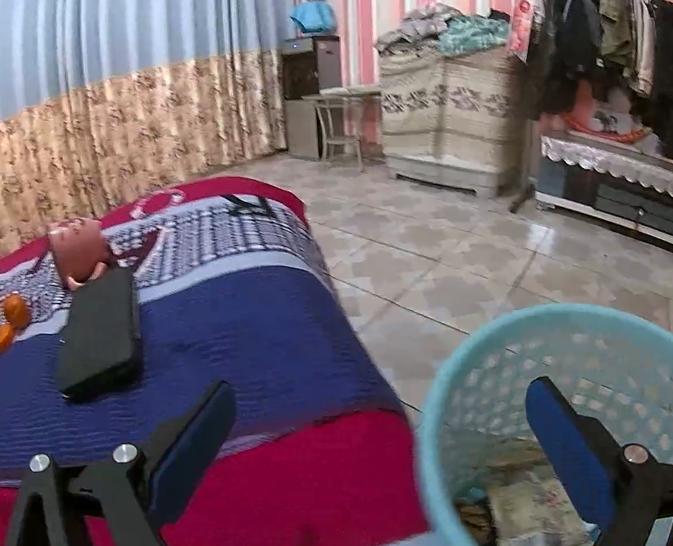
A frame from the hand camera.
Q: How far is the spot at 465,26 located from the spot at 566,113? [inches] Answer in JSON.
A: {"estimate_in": 29.8}
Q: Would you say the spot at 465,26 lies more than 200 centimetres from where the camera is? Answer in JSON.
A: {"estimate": false}
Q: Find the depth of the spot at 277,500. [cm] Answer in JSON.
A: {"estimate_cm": 14.4}
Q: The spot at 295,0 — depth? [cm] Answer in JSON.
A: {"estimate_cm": 240.6}
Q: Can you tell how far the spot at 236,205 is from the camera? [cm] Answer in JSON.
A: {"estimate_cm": 44.7}
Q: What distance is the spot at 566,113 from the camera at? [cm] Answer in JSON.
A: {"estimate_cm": 153.8}
